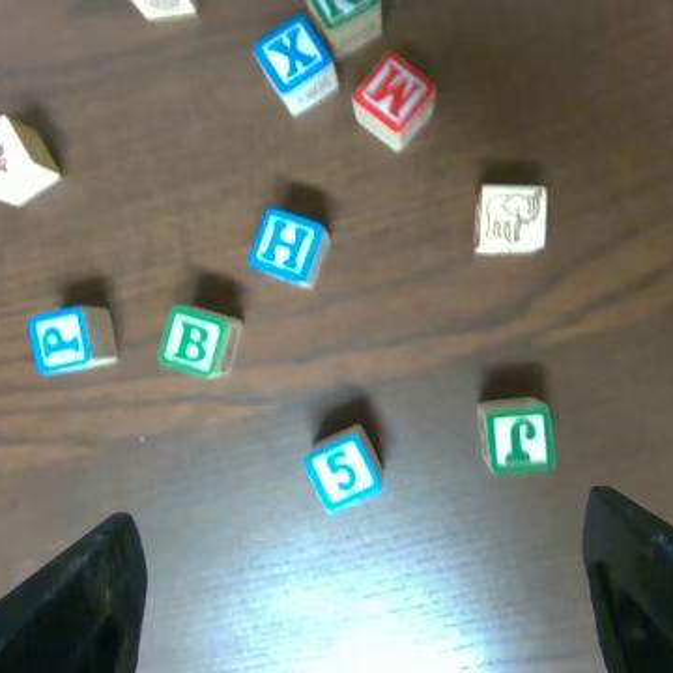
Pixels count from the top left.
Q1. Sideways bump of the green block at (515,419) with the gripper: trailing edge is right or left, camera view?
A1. Left.

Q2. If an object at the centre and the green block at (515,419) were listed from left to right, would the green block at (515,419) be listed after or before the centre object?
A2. After.

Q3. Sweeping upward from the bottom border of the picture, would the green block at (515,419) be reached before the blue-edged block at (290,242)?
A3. Yes.

